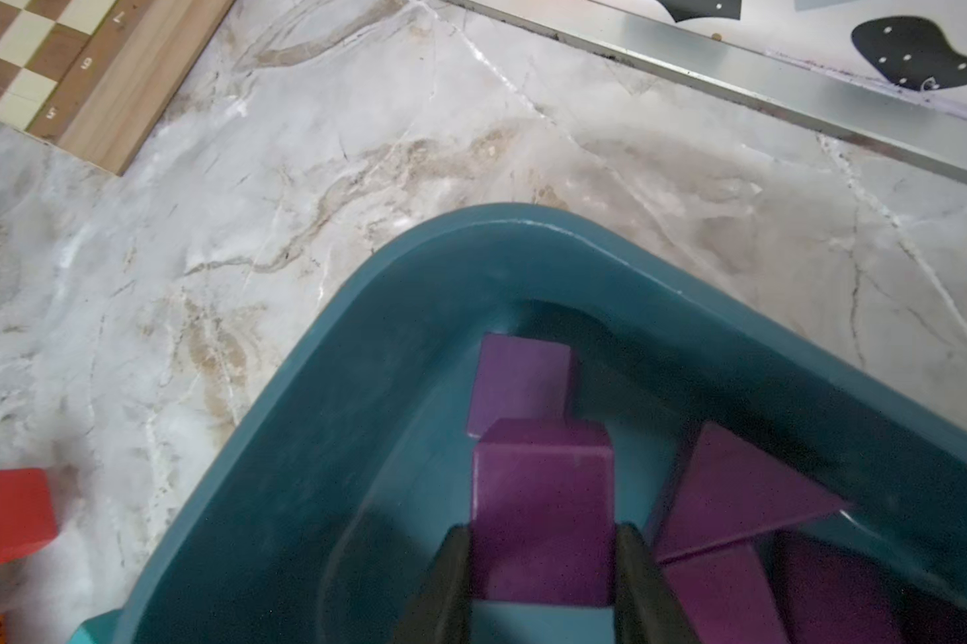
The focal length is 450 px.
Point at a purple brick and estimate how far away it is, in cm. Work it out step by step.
Location: (541, 464)
Opposite edges: (472, 510), (613, 514)
Apparent size = √((613 − 472)² + (514 − 510)²) = 141 px
Actual size ≈ 2.9 cm
Depth = focal length × actual size ÷ apparent size = 450 × 2.9 ÷ 141 = 9.3 cm
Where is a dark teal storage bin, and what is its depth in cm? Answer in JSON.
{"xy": [281, 576], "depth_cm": 13.5}
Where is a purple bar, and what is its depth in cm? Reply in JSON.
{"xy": [837, 609], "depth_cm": 12.1}
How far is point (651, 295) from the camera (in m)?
0.111
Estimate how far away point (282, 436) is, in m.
0.114
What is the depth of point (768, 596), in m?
0.113
